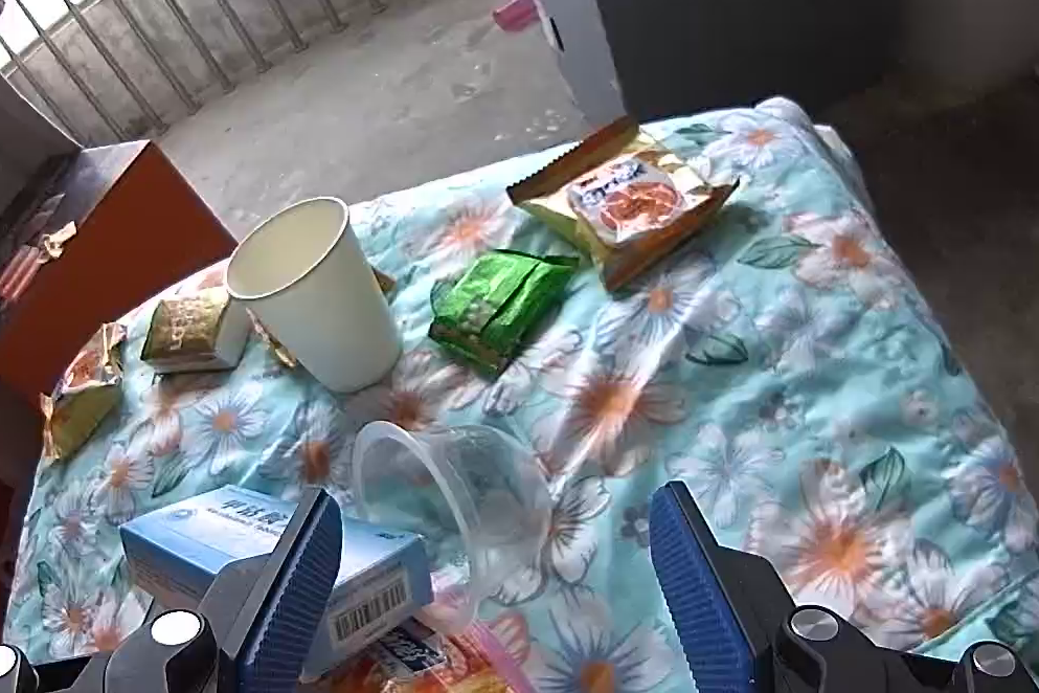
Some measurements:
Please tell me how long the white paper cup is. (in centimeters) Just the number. 10.1
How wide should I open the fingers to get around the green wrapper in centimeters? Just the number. 6.5
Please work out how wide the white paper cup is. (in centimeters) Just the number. 5.8
